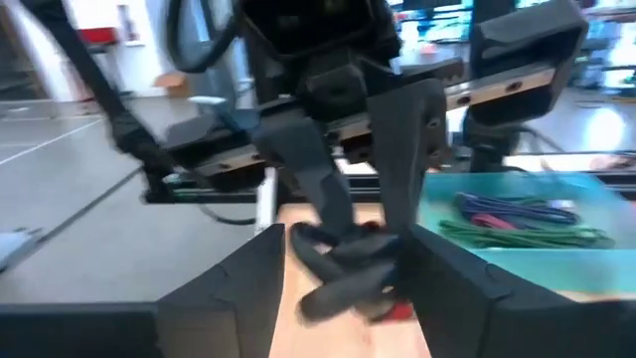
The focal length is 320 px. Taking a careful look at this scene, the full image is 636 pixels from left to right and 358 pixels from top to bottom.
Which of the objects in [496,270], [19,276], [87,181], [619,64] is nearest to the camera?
[496,270]

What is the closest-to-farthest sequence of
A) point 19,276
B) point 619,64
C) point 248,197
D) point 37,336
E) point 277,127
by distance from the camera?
1. point 37,336
2. point 277,127
3. point 248,197
4. point 19,276
5. point 619,64

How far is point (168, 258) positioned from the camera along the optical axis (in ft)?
5.518

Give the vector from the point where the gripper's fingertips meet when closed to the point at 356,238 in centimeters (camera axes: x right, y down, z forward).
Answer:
(0.5, 0.3, 1.2)

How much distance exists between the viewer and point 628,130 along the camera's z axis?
2936mm

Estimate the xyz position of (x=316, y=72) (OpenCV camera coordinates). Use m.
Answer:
(0.000, -0.048, 0.142)

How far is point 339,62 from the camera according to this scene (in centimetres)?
14.0

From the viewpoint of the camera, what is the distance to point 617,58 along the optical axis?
3.796 metres

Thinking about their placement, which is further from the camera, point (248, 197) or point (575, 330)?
point (248, 197)

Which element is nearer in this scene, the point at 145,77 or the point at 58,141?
the point at 58,141

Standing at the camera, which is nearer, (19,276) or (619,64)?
(19,276)

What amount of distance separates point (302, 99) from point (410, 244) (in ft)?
0.275

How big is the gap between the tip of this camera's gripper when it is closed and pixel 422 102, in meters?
0.061

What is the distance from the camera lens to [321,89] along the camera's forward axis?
14.5 centimetres

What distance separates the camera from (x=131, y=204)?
222.9 centimetres

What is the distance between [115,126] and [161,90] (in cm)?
513.5

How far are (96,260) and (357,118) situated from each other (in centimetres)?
200.7

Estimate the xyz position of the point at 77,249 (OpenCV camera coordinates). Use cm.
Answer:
(-134.4, 37.9, 180.5)

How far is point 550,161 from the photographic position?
0.643 m

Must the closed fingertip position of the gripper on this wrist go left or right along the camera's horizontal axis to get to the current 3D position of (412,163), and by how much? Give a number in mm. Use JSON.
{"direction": "right", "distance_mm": 27}

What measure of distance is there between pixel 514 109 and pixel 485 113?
13 mm

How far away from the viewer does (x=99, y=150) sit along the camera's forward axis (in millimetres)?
3262

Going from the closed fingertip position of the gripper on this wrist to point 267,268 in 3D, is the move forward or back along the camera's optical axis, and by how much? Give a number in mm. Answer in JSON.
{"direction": "back", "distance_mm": 31}

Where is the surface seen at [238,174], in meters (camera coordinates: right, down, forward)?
(-0.047, -0.004, 0.195)

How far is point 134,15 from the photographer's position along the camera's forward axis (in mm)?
4618

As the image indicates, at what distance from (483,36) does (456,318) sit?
0.106m

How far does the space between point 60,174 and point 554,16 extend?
3523 millimetres
